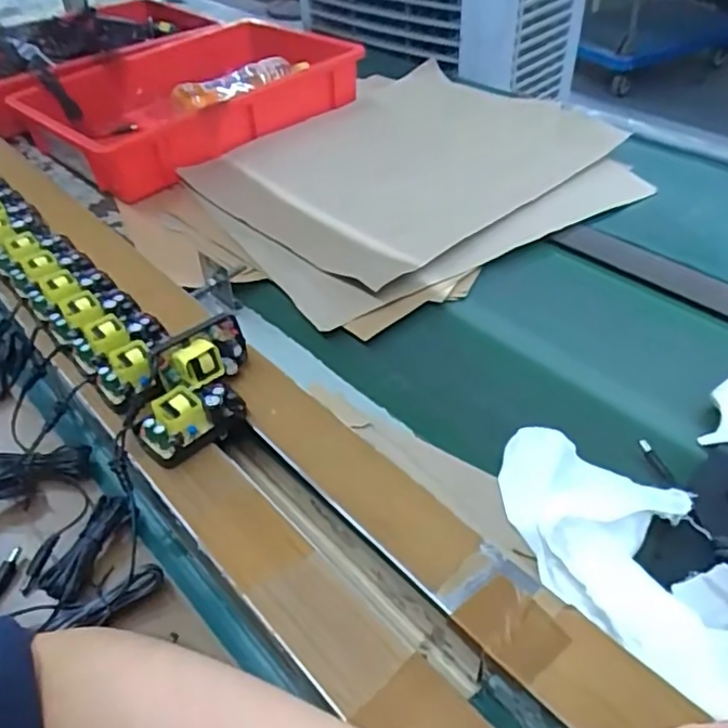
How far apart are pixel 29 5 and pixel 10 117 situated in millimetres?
761

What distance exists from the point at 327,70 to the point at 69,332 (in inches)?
23.03

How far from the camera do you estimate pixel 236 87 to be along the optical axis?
0.88m

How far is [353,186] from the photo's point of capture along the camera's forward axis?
3.401 feet

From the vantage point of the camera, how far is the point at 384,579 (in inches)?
15.14

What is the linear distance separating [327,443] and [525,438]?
141mm

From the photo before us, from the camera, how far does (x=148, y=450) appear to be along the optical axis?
0.41 m

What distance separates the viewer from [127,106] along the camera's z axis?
990 mm

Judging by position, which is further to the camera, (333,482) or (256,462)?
(256,462)

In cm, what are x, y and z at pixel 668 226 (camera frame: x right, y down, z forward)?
(34.2, -15.4, 70.1)

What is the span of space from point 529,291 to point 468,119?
1.363 ft

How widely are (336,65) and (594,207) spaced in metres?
0.42

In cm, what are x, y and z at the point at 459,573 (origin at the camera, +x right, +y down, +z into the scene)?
(5.3, 11.7, 34.8)

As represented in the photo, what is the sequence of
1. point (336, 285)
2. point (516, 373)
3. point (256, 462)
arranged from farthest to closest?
point (336, 285) > point (516, 373) > point (256, 462)

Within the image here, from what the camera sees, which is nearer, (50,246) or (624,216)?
(50,246)

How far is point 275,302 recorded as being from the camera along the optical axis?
24.29 inches

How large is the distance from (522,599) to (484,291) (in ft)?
1.19

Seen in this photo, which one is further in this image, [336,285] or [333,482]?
[336,285]

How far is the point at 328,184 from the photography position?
3.457 feet

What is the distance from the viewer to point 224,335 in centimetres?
45.4

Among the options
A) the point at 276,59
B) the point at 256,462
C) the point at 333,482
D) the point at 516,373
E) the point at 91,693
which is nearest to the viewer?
the point at 91,693

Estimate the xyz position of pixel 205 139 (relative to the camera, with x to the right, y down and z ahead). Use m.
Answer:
(-0.213, -0.302, 0.840)

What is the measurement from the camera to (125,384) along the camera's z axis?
44.0 cm
